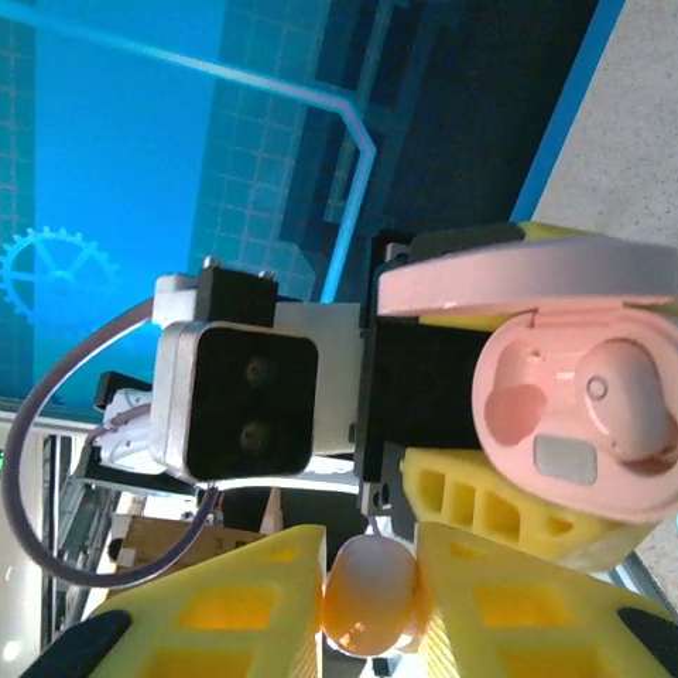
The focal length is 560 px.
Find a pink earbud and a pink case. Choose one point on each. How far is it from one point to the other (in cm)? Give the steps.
Pink earbud: pixel (619, 384), depth ≈ 9.4 cm
Pink case: pixel (572, 293), depth ≈ 7.7 cm
Difference across the image ≈ 2.0 cm
Depth difference = 9.4 − 7.7 = 1.7 cm
Total distance = √(difference across the image² + depth difference²) = √(2.0² + 1.7²) = 2.6 cm
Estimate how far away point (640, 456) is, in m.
0.095
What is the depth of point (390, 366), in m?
0.176
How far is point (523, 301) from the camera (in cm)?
8.1
